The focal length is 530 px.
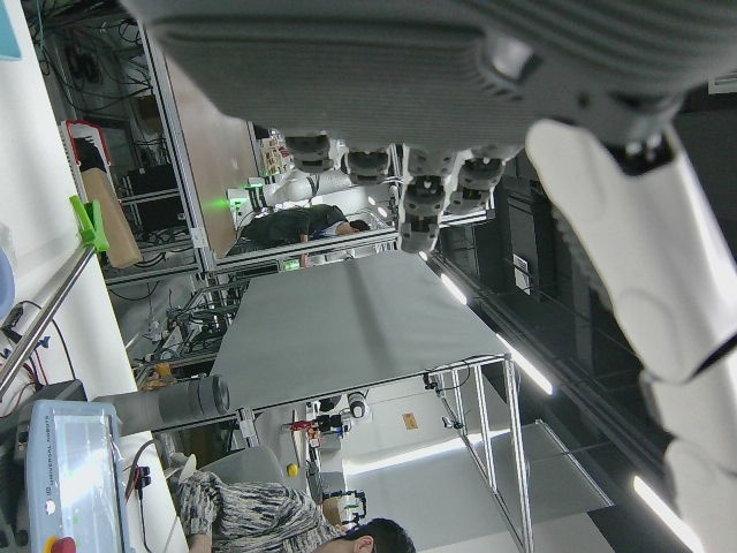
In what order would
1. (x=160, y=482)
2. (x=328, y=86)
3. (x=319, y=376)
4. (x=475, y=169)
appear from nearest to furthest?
(x=328, y=86) < (x=475, y=169) < (x=160, y=482) < (x=319, y=376)

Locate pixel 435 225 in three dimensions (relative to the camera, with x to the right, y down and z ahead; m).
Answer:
(0.029, -0.021, 0.233)

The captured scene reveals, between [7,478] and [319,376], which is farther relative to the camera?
[319,376]

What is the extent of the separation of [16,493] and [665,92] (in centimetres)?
75.3

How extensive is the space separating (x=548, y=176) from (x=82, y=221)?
112.6 centimetres

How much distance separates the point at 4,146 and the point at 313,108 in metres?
0.947

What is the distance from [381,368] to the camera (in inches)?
98.03

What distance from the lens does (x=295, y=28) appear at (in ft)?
0.282

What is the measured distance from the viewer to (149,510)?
111.0 centimetres

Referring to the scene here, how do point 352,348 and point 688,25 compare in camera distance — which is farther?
point 352,348

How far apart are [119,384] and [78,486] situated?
0.433 m

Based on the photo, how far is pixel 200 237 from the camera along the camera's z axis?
2104 millimetres

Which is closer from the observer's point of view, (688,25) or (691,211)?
(688,25)

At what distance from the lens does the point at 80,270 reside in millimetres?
932

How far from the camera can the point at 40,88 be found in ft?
3.234

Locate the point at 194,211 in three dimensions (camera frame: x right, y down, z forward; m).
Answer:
(-0.687, -0.245, 2.074)

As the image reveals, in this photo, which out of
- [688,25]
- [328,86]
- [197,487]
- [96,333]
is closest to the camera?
[688,25]

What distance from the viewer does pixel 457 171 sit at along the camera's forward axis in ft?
0.695

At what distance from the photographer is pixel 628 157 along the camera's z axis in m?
0.092

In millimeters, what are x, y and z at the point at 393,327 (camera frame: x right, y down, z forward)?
(124, 290, 2882)

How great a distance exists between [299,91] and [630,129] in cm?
5.8

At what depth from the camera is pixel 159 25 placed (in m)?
0.091

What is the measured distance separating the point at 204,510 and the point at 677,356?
1.602 m
